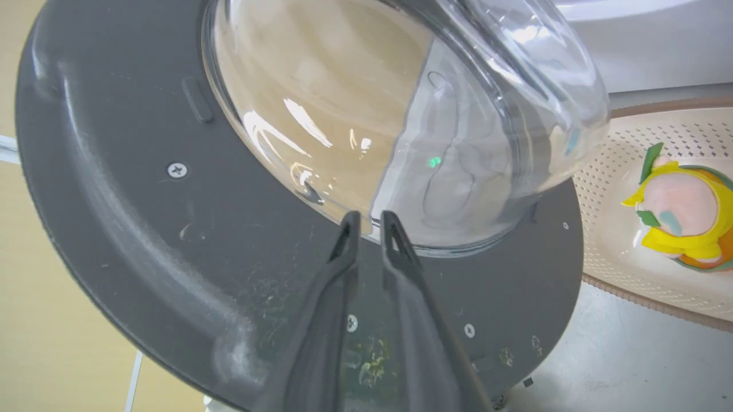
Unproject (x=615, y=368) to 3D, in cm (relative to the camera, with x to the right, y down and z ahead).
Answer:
(39.1, 26.0, 42.1)

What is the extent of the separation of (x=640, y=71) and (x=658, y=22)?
0.123 metres

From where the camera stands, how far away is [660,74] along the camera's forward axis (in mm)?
396

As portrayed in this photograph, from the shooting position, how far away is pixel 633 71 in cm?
41.4

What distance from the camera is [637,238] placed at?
422 millimetres

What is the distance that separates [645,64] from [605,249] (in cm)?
28.7

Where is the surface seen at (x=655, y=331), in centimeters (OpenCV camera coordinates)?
(42.8, 19.0, 39.3)

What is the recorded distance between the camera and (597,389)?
431 millimetres

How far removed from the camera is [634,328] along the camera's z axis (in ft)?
1.361

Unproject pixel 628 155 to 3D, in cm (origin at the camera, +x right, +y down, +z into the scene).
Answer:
(43.5, -7.9, 45.2)

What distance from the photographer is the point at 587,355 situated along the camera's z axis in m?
0.463

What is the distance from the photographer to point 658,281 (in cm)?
37.8

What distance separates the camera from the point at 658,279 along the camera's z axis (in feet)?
1.247

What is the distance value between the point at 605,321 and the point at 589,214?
0.594ft

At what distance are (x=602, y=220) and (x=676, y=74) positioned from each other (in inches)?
9.40

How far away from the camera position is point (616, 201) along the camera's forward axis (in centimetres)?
46.3
